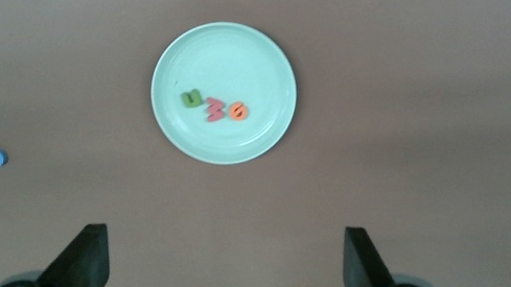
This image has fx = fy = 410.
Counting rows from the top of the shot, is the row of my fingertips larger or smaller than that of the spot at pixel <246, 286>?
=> smaller
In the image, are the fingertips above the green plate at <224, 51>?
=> no
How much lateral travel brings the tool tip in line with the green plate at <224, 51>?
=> left: 3.0 cm
